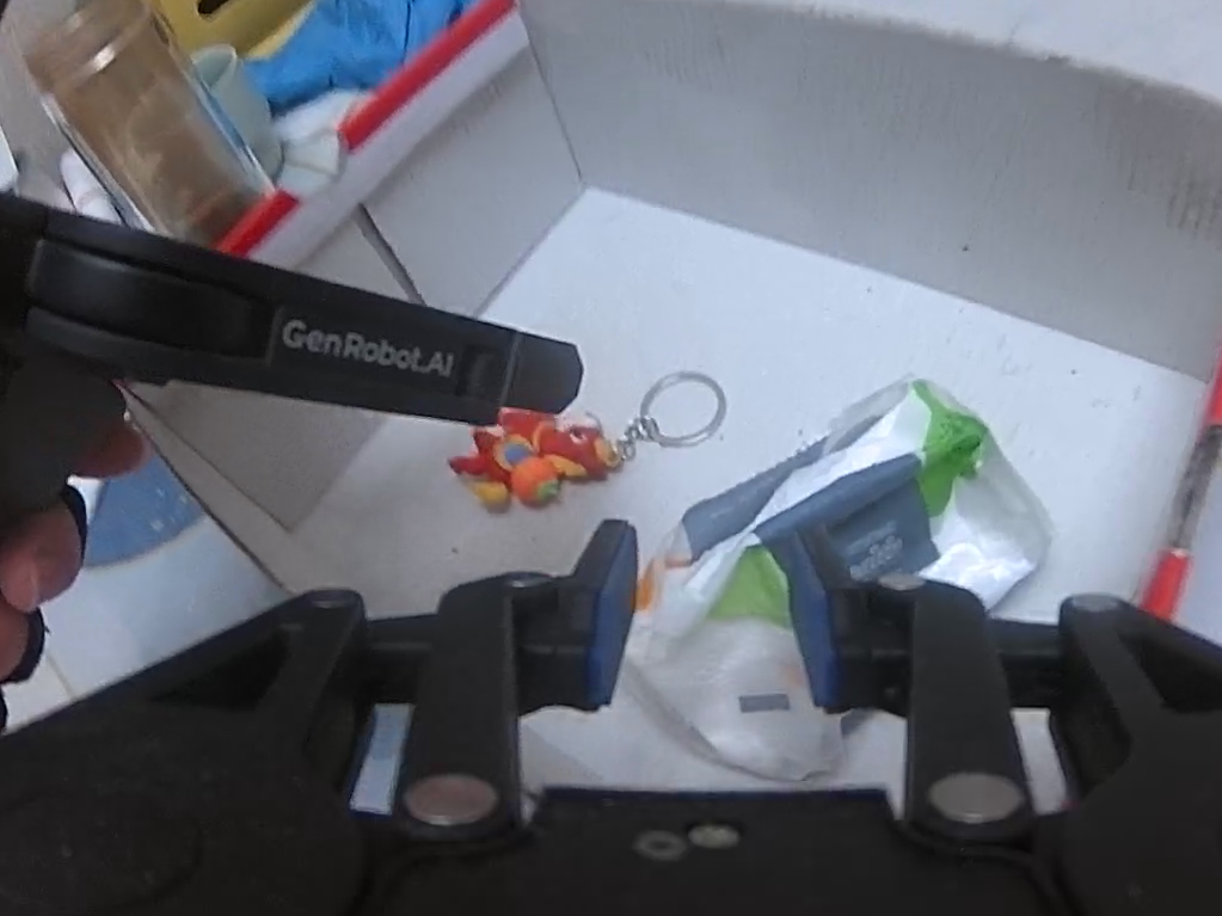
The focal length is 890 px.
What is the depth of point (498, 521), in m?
0.296
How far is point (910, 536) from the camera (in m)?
0.229
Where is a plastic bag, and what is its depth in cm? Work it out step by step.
Location: (912, 487)
Opposite edges: (675, 722), (981, 422)
Apparent size = √((981 − 675)² + (722 − 422)²) = 429 px
True size ≈ 11.3 cm
Distance = focal length × true size / apparent size = 890 × 11.3 / 429 = 23.4 cm
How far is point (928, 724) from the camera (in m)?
0.068
